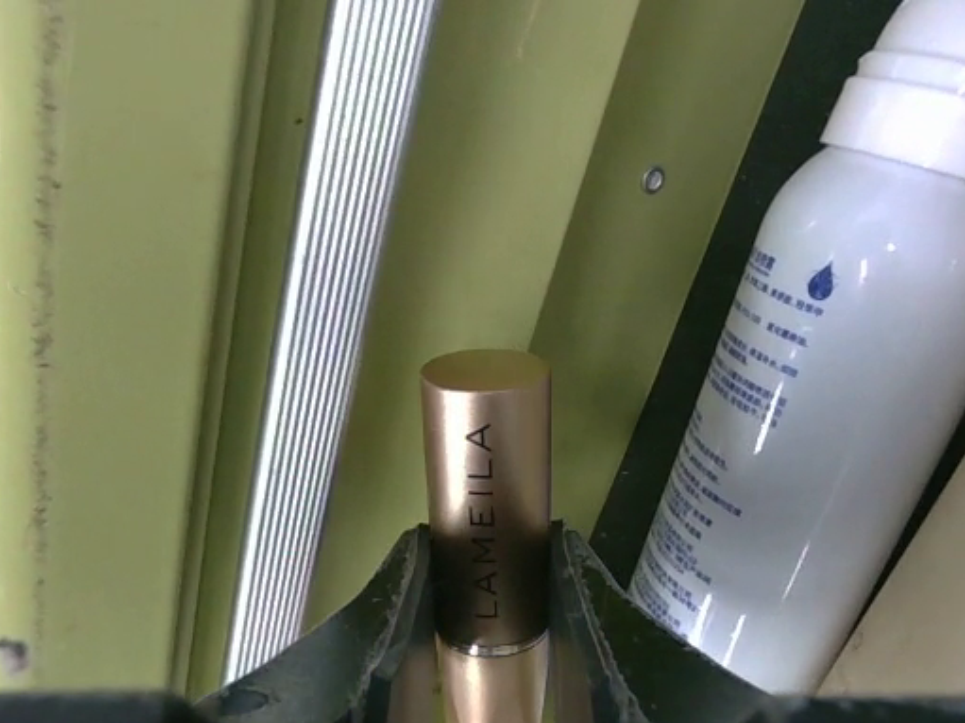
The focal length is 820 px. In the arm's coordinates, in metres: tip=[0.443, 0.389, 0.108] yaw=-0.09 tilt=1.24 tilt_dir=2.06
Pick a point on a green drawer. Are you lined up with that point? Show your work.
Green drawer: pixel (463, 227)
Spot straight below the gripper: (495, 547)
Error right in the image: about 0.016 m (as if seen from straight overhead; perspective puts the point's pixel left of the landing spot)
Error up in the image: about 0.052 m
Image right, in the arm's axes = (cos(yaw), sin(yaw)) = (cos(-0.09), sin(-0.09)) = (0.996, -0.090)
Image up, in the arm's axes = (-sin(yaw), cos(yaw)) = (0.090, 0.996)
Move = error right * image right + error up * image up = 0.016 * (0.996, -0.090) + 0.052 * (0.090, 0.996) = (0.021, 0.050) m
Target = tip + move = (0.443, 0.389) + (0.021, 0.050) = (0.464, 0.439) m
Length of the move = sqrt(0.021^2 + 0.050^2) = 0.054 m
Lined up (within 0.02 m)? 0.054 >= 0.02, so no
